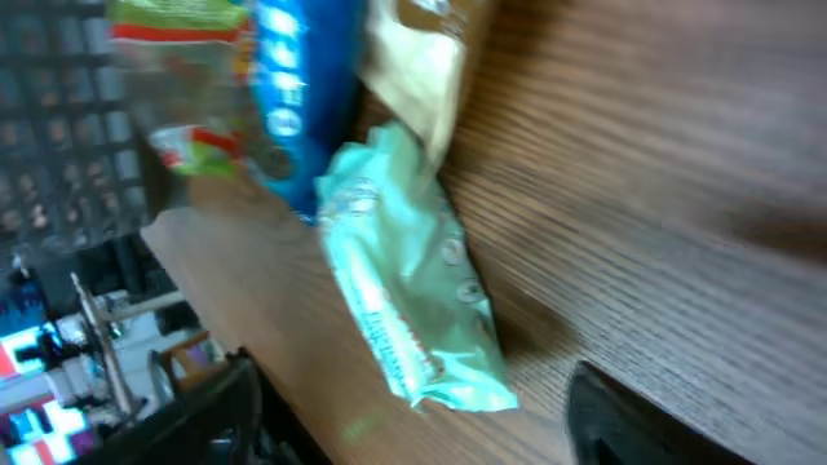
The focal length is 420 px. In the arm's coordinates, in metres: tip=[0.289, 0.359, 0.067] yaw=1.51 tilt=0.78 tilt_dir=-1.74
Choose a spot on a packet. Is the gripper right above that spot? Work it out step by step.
Packet: pixel (427, 32)
Going straight down, the gripper lands at: (567, 274)
Error right in the image: about -0.039 m
Error up in the image: about 0.078 m
Image right, in the arm's axes = (cos(yaw), sin(yaw)) = (cos(1.51), sin(1.51)) = (0.061, 0.998)
Image up, in the arm's axes = (-sin(yaw), cos(yaw)) = (-0.998, 0.061)
Move = error right * image right + error up * image up = -0.039 * (0.061, 0.998) + 0.078 * (-0.998, 0.061) = (-0.080, -0.034) m
New position = tip + move = (0.289, 0.359) + (-0.080, -0.034) = (0.209, 0.325) m
Length of the move = sqrt((-0.080)^2 + (-0.034)^2) = 0.087 m
Lined up (within 0.02 m)? 0.087 >= 0.02, so no
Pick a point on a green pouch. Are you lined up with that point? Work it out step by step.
Green pouch: pixel (392, 230)
Going straight down, the gripper lands at: (567, 274)
Error right in the image: about -0.055 m
Error up in the image: about 0.011 m
Image right, in the arm's axes = (cos(yaw), sin(yaw)) = (cos(1.51), sin(1.51)) = (0.061, 0.998)
Image up, in the arm's axes = (-sin(yaw), cos(yaw)) = (-0.998, 0.061)
Move = error right * image right + error up * image up = -0.055 * (0.061, 0.998) + 0.011 * (-0.998, 0.061) = (-0.014, -0.054) m
New position = tip + move = (0.289, 0.359) + (-0.014, -0.054) = (0.275, 0.305) m
Length of the move = sqrt((-0.014)^2 + (-0.054)^2) = 0.056 m
Lined up (within 0.02 m)? 0.056 >= 0.02, so no
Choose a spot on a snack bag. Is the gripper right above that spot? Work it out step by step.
Snack bag: pixel (173, 36)
Going straight down, the gripper lands at: (567, 274)
Error right in the image: about -0.217 m
Error up in the image: about 0.087 m
Image right, in the arm's axes = (cos(yaw), sin(yaw)) = (cos(1.51), sin(1.51)) = (0.061, 0.998)
Image up, in the arm's axes = (-sin(yaw), cos(yaw)) = (-0.998, 0.061)
Move = error right * image right + error up * image up = -0.217 * (0.061, 0.998) + 0.087 * (-0.998, 0.061) = (-0.100, -0.211) m
New position = tip + move = (0.289, 0.359) + (-0.100, -0.211) = (0.189, 0.148) m
Length of the move = sqrt((-0.100)^2 + (-0.211)^2) = 0.233 m
Lined up (within 0.02 m)? 0.233 >= 0.02, so no
